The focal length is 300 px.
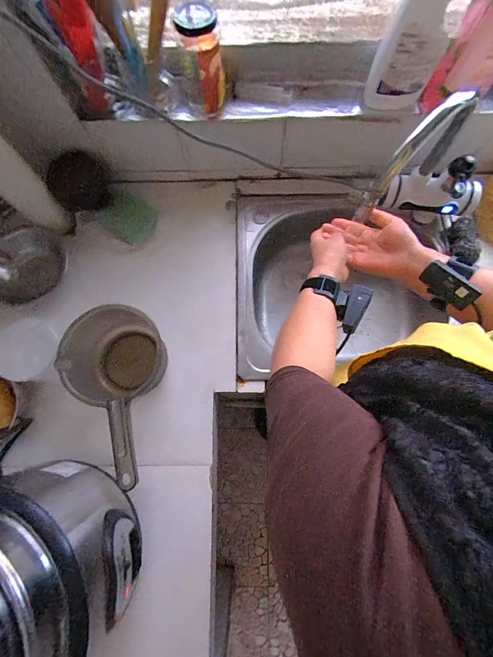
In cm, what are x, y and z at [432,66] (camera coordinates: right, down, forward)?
(28.7, -40.5, 45.9)

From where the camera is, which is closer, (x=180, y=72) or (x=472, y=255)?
(x=180, y=72)

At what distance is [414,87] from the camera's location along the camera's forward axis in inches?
19.44

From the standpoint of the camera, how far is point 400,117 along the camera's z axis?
0.54 m

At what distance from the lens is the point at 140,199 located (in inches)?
24.71

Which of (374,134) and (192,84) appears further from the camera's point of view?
(374,134)

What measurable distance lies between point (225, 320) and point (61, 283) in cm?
35.0

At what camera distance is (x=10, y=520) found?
0.32m

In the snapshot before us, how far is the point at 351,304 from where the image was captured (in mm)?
436

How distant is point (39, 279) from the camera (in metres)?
0.60

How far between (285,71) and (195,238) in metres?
0.34

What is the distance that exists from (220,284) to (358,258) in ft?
0.99

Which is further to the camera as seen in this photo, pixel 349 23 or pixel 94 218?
pixel 94 218

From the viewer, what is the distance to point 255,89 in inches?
21.04

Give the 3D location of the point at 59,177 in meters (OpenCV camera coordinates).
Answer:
(-0.357, -0.289, 0.568)

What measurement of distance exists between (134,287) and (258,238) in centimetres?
29.5

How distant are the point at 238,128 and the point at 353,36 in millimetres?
244

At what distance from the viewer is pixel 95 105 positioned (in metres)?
0.52

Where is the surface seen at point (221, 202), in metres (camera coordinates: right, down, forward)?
(-0.054, -0.279, 0.658)

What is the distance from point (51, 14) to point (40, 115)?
145 millimetres

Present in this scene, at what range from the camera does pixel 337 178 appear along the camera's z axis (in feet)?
2.13
